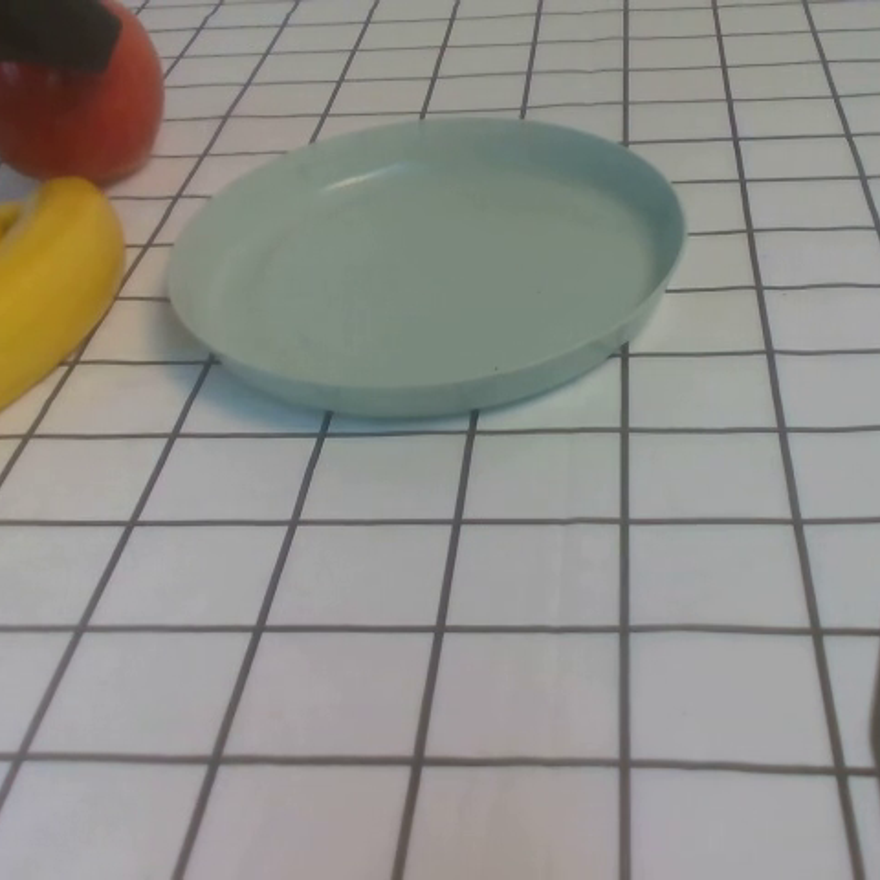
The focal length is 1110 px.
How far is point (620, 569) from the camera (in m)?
0.301
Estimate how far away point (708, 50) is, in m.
0.567
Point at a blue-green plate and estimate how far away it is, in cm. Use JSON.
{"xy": [420, 259], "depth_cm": 42.3}
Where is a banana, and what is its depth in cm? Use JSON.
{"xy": [35, 292], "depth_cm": 36.7}
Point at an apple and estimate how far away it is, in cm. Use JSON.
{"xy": [72, 99], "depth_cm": 42.4}
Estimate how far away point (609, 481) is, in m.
0.328
